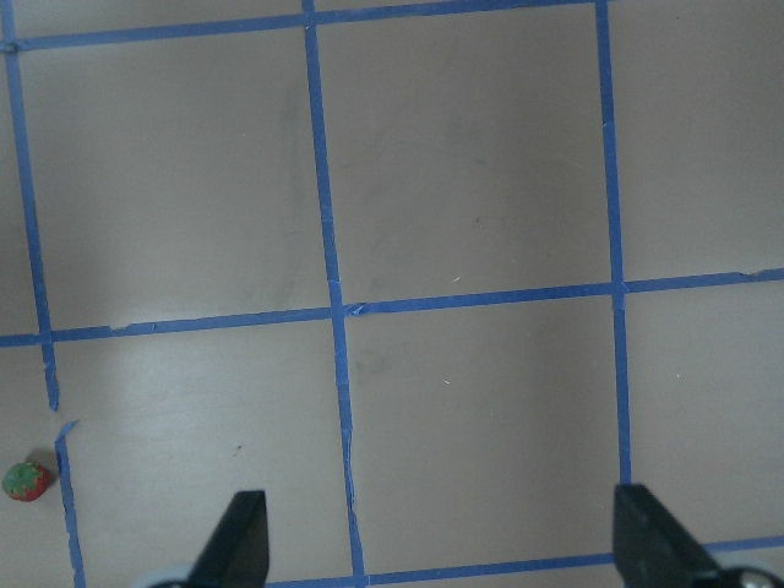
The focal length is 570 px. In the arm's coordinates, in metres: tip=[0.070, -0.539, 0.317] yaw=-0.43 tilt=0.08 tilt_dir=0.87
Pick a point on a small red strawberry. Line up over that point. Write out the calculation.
Small red strawberry: at (28, 478)
Where the gripper would land: (404, 355)
Error right in the picture ≈ -0.307 m
Error up in the picture ≈ -0.090 m
Picture right, in the arm's axes = (cos(yaw), sin(yaw)) = (cos(-0.43), sin(-0.43)) = (0.909, -0.417)
Picture up, in the arm's axes = (-sin(yaw), cos(yaw)) = (0.417, 0.909)
Move = error right * picture right + error up * picture up = -0.307 * (0.909, -0.417) + (-0.090) * (0.417, 0.909) = (-0.317, 0.046) m
Target = tip + move = (0.070, -0.539) + (-0.317, 0.046) = (-0.247, -0.493) m
Length of the move = sqrt((-0.317)^2 + 0.046^2) = 0.320 m
Lined up to begin with (within 0.02 m)? 0.320 >= 0.02, so no
